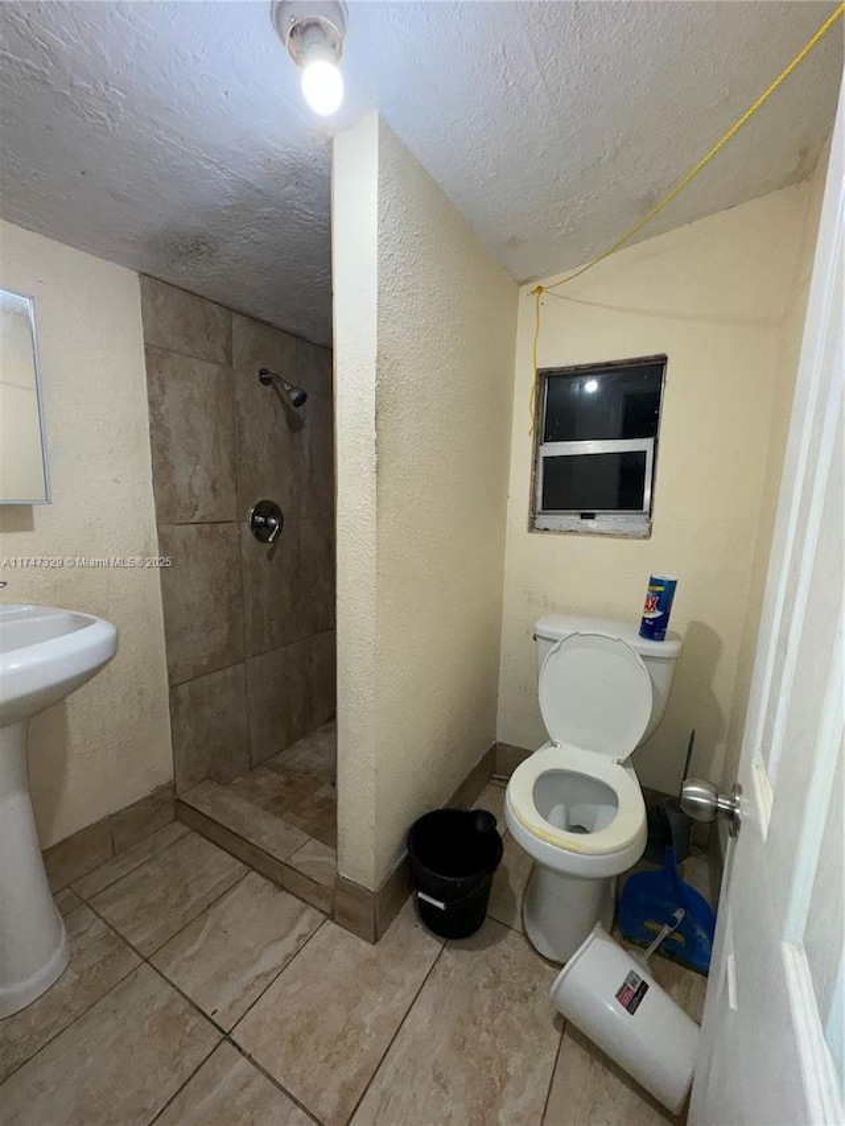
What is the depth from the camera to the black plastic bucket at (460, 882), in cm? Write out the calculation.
Opposite edges: (454, 808), (454, 940)
Physical size across the view ≈ 39.6 cm
Apparent size = 940 − 808 = 132 px
Focal length ≈ 430 px
Distance = focal length × physical size ÷ apparent size = 430 × 39.6 ÷ 132 = 129.0 cm
